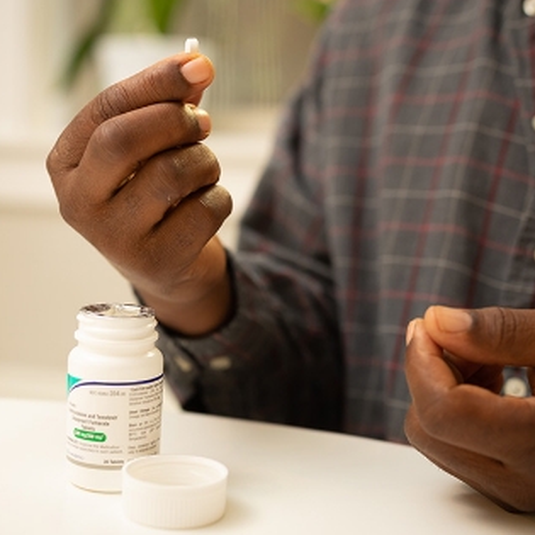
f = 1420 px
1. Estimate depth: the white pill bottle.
The camera is 570mm from the white pill bottle.
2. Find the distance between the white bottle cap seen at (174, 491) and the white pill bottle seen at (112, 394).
Looks like 57mm.
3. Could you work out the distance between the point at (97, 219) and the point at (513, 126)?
Approximately 281mm.
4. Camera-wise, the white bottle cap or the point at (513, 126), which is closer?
The white bottle cap is closer.
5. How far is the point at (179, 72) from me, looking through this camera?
I'd estimate 583mm.
